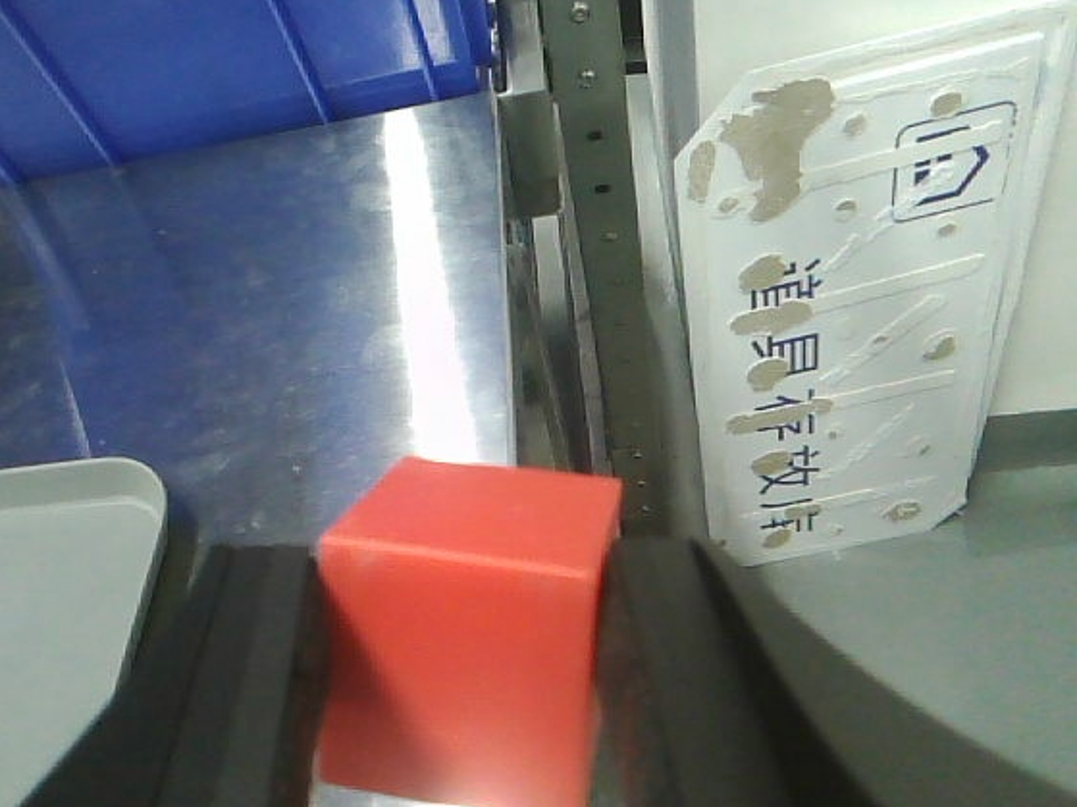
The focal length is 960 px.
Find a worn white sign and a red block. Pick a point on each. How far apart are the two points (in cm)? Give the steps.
Worn white sign: pixel (860, 187), depth ≈ 80.5 cm
Red block: pixel (463, 572), depth ≈ 10.7 cm
Gap in the image plane ≈ 36.6 cm
Depth gap = 80.5 - 10.7 = 69.8 cm
Distance = √(gap in the image plane² + depth gap²) = √(36.6² + 69.8²) = 78.8 cm
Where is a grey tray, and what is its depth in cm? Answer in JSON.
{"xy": [0, 584], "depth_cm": 36.4}
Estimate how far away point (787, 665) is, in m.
0.083
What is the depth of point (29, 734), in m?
0.322
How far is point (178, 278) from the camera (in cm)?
47.4
